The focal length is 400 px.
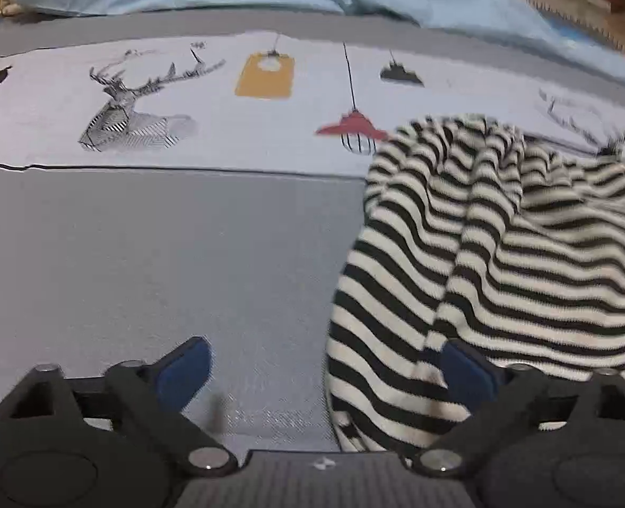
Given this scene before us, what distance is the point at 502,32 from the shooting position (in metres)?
0.658

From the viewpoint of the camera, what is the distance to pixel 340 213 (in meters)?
0.311

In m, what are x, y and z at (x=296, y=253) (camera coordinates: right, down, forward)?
(-0.011, 0.000, 0.282)

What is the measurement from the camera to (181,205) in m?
0.304

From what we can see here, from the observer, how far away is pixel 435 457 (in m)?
0.060

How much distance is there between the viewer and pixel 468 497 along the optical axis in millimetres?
50

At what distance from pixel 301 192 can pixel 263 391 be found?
0.168m

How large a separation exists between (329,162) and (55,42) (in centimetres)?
62.9

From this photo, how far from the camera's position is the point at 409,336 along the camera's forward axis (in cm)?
21.2

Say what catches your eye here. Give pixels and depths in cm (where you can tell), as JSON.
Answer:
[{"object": "black-and-white striped garment", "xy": [540, 264]}, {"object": "white printed band", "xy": [179, 115]}, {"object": "grey bed sheet", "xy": [100, 264], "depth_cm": 26.1}]

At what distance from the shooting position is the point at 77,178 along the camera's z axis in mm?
317

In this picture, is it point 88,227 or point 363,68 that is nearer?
point 88,227

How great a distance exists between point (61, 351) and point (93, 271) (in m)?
0.066

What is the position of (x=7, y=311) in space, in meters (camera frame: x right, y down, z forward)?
(-0.223, 0.042, 0.224)

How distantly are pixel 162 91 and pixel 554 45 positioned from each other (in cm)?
79.9

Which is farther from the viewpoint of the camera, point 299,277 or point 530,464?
point 299,277

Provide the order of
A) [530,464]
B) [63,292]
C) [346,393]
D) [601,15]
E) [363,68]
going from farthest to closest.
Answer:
[601,15] > [363,68] > [63,292] > [346,393] > [530,464]

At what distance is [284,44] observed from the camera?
527 millimetres
